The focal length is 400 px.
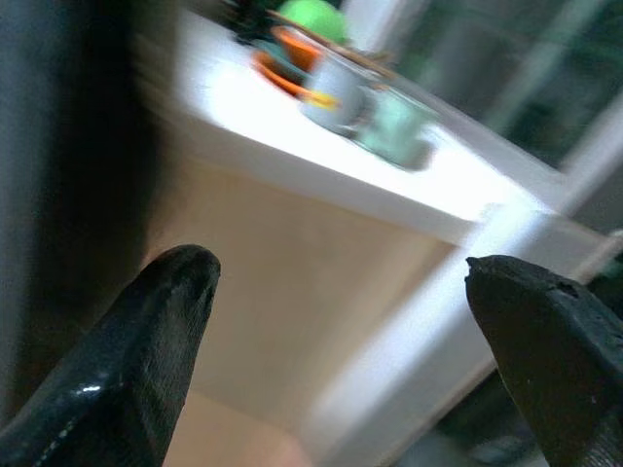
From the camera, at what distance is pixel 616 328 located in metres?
0.065

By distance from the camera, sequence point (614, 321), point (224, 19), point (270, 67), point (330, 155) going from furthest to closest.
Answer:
point (224, 19) > point (270, 67) > point (330, 155) > point (614, 321)

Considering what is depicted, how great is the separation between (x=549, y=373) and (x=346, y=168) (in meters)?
0.334

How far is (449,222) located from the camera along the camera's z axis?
43.9cm

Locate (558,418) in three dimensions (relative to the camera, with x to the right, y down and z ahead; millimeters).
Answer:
(45, 34, 71)

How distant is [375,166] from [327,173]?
91mm

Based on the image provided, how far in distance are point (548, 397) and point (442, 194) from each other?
442 millimetres

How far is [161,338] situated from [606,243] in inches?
19.44

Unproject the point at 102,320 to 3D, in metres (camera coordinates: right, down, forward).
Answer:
(-0.035, 0.015, 0.065)

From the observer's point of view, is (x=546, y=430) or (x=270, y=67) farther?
(x=270, y=67)

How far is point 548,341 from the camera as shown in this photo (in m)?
0.072

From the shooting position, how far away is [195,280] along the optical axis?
0.087 metres

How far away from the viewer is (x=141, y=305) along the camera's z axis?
0.069 metres

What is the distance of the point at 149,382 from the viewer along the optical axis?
0.206ft

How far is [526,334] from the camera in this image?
0.256 ft

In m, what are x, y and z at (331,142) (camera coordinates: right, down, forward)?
(0.022, -0.099, 0.444)

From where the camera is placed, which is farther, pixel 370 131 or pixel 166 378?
pixel 370 131

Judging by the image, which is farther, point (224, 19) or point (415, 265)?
point (224, 19)

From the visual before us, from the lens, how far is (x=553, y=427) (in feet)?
0.238

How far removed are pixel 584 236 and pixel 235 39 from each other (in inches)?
27.57

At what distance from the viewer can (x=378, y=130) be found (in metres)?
0.473

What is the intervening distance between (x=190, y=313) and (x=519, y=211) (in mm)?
418

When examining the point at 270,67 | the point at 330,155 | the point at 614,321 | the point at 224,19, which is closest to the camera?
the point at 614,321
